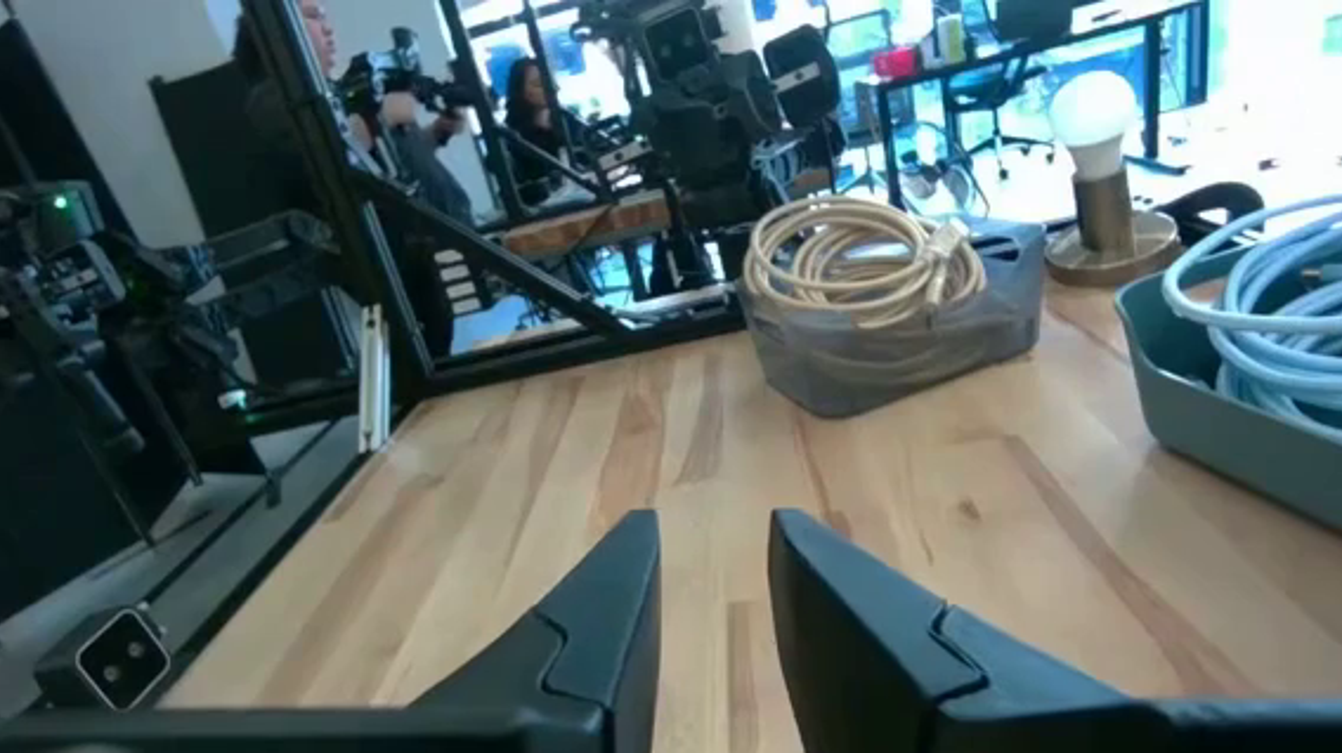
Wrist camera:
- Advising a photographer using on-camera flash on two matching objects: which risks being underexposed, the light blue coil or the white bulb? Answer in JSON.
- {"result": "the white bulb"}
- In a depth image where larger numbers mean farther from the camera, which would have the smaller value, the light blue coil or the white bulb? Answer in JSON.
- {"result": "the light blue coil"}
- Seen through the front of a slide of this image, which side holds the white bulb, left or right? Answer in JSON.
- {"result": "right"}
